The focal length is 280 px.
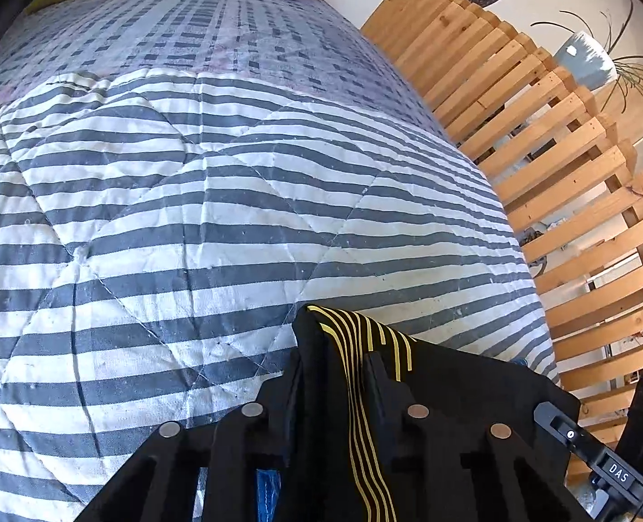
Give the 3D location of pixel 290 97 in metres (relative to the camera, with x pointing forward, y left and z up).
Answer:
(0.232, 0.031, 0.157)

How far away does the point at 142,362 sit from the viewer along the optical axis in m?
0.09

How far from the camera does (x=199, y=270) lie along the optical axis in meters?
0.12

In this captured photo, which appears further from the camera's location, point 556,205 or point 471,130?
point 471,130

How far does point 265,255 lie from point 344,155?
0.13 meters

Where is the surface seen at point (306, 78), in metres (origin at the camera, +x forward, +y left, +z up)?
(0.319, 0.023, 0.249)

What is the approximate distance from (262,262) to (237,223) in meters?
0.03

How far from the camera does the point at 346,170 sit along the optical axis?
0.21 metres

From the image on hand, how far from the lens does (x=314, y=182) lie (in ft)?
0.62

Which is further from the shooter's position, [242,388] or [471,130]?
[471,130]

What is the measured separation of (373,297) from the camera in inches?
6.61

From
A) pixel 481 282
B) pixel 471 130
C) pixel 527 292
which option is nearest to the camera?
pixel 481 282

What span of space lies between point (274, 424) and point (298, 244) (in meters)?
0.11

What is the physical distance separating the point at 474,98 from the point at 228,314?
560 mm

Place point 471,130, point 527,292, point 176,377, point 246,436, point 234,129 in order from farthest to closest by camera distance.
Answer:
point 471,130 > point 527,292 > point 234,129 > point 176,377 > point 246,436

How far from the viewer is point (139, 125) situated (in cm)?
14.5

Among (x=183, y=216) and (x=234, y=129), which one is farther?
(x=234, y=129)

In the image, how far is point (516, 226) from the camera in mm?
363

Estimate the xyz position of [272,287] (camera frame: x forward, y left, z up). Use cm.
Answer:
(13.9, 2.5, -1.3)

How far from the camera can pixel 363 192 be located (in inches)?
8.33

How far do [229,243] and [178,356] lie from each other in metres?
0.06

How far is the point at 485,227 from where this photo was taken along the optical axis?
0.31m

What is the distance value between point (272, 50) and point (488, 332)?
46.5 cm
